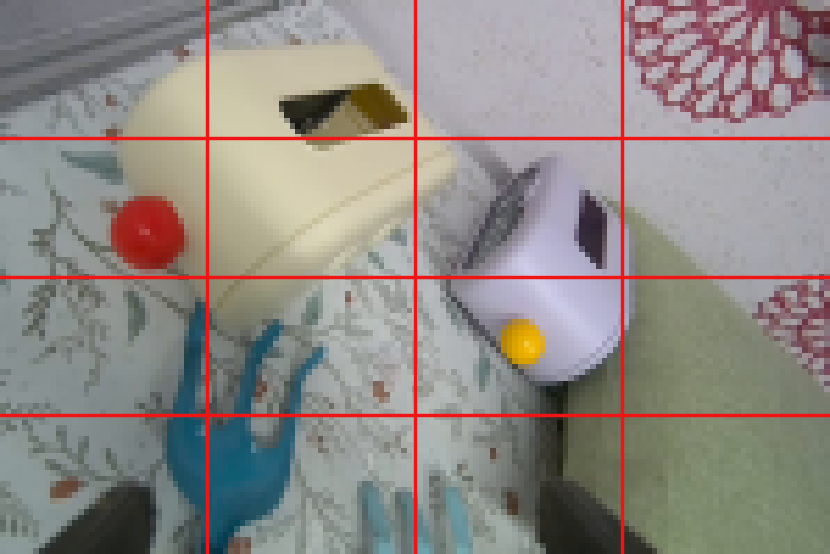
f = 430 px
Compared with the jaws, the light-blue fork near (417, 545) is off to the right.
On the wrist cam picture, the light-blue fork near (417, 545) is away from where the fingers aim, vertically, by 15.0 cm down.
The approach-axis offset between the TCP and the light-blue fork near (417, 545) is 8.2 cm.
